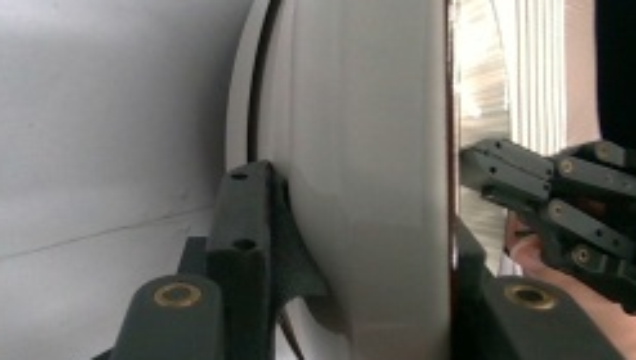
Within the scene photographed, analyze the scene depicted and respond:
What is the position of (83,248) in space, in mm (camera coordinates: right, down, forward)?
(-57, 17, 132)

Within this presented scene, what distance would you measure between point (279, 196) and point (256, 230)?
0.017m

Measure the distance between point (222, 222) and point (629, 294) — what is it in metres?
0.232

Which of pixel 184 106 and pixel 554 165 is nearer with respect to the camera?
pixel 184 106

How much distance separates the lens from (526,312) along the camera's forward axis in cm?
7.2

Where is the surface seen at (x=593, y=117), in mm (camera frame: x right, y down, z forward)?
(299, -69, 641)

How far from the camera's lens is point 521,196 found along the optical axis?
0.238 metres

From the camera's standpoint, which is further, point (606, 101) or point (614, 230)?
point (606, 101)

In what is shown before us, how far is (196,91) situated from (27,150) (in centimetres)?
5.6

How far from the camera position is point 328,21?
7.9 centimetres

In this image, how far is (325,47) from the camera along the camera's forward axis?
79mm

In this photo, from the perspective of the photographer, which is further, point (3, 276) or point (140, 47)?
point (140, 47)

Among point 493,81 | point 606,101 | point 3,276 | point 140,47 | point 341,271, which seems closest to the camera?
point 341,271

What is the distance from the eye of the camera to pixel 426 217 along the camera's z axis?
72mm

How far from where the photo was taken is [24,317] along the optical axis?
0.119 m

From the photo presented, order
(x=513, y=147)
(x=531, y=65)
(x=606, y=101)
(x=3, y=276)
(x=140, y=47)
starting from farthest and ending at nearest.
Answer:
1. (x=606, y=101)
2. (x=531, y=65)
3. (x=513, y=147)
4. (x=140, y=47)
5. (x=3, y=276)

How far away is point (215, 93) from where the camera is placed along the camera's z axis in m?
0.170

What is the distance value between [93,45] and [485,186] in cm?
16.5

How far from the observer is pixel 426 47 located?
0.232 ft

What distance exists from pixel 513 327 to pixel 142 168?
107mm

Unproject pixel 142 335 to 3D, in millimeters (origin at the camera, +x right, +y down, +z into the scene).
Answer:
(-20, 17, 60)

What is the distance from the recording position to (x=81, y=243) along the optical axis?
13.1 cm

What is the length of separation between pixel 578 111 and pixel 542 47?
0.143m
